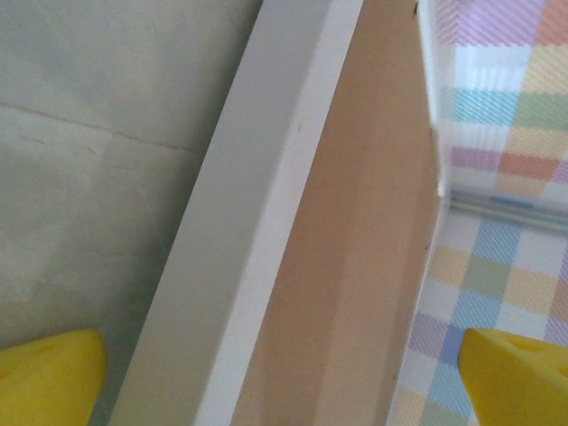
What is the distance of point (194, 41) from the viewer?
0.335ft

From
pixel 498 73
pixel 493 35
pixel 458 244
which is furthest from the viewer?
pixel 458 244

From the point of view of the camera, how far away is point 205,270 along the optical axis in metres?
0.091

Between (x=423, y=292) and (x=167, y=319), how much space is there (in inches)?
34.95

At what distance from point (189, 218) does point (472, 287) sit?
89.8 centimetres

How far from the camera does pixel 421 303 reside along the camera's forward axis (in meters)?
0.870

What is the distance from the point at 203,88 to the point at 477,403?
115 mm

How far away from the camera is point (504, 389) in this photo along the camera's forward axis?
0.253 feet

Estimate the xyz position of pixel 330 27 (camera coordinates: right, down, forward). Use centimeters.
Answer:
(1.4, -5.4, 10.3)

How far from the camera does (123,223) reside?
97mm

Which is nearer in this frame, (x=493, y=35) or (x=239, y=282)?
(x=239, y=282)

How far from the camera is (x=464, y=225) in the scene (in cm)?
89.3

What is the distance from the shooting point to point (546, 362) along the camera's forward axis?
71mm

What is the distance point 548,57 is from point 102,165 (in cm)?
53.0

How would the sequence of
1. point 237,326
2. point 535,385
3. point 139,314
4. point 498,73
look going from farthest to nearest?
1. point 498,73
2. point 139,314
3. point 237,326
4. point 535,385

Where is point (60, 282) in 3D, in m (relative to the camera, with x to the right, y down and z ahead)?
(-0.055, 0.017, 0.086)

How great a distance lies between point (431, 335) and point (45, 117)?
91.6 centimetres

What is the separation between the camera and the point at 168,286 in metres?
0.092

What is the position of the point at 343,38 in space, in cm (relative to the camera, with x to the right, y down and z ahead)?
(1.9, -5.5, 11.2)

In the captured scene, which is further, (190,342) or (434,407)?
(434,407)

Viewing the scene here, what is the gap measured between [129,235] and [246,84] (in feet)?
0.180

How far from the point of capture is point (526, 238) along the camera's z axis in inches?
32.64

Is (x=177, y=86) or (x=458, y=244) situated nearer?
(x=177, y=86)
